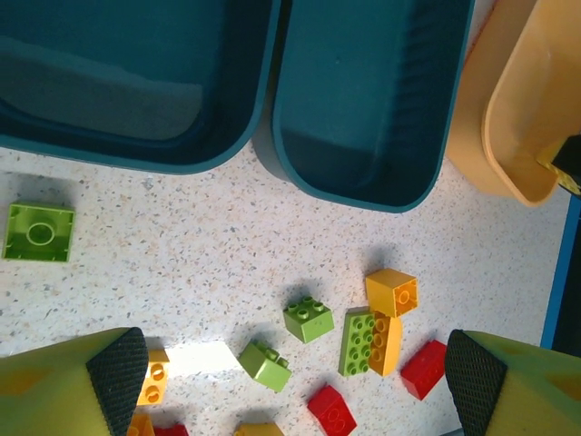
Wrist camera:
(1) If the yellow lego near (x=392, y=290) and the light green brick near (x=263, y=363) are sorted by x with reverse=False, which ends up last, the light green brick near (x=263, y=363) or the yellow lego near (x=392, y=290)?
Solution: the yellow lego
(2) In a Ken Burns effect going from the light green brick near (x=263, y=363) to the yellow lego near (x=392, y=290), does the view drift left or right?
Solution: right
